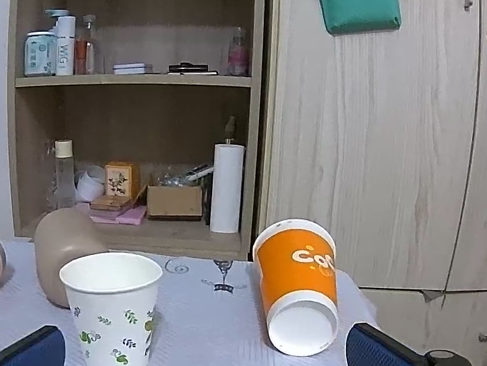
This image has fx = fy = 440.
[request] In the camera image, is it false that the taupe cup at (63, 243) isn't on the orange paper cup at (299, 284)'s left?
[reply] yes
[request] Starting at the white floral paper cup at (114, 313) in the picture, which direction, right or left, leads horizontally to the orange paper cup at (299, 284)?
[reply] right
